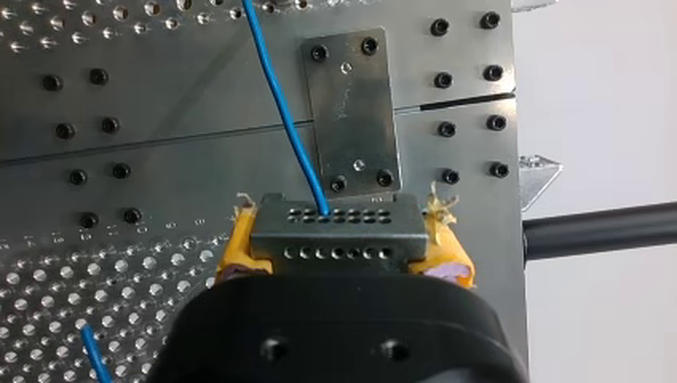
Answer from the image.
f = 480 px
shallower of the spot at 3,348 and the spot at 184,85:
The spot at 184,85
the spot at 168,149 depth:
0.314 m
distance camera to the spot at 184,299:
0.341 m
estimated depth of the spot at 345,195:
0.312 m
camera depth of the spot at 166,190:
0.321 m
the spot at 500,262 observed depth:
0.326 m
